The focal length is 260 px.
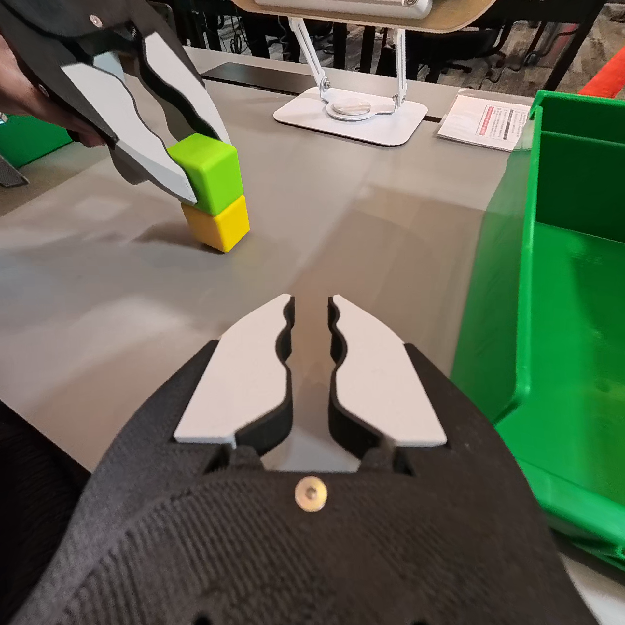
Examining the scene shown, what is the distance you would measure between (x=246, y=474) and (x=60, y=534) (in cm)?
20.3

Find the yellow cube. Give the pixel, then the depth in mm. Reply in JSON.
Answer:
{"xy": [219, 225], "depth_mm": 228}

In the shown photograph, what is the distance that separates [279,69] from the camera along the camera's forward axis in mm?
581

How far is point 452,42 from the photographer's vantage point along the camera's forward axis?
1.452m

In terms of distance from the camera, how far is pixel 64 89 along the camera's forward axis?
0.494ft

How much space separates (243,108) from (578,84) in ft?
12.301

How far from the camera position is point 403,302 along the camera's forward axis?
0.739ft

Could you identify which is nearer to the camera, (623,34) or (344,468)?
(344,468)

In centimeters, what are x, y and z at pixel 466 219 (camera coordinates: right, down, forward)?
(16.8, -10.1, 28.6)

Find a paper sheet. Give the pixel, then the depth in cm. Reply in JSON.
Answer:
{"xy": [483, 125], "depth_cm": 41.1}

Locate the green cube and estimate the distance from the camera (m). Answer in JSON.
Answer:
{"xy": [209, 172], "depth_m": 0.193}

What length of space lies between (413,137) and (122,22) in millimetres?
362

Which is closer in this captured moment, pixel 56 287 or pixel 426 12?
pixel 56 287

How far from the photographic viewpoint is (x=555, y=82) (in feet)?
4.434

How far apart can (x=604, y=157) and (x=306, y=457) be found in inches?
13.41

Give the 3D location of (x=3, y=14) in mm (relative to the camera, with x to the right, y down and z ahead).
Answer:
(-161, -155, 137)

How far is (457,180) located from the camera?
329 millimetres

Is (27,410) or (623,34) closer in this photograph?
(27,410)

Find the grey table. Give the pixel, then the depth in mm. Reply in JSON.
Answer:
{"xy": [304, 202], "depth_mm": 307}

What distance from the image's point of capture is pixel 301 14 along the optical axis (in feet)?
1.023

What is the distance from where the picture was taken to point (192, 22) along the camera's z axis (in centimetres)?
170.3

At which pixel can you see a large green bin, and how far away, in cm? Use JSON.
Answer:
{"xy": [575, 236], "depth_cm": 26.5}
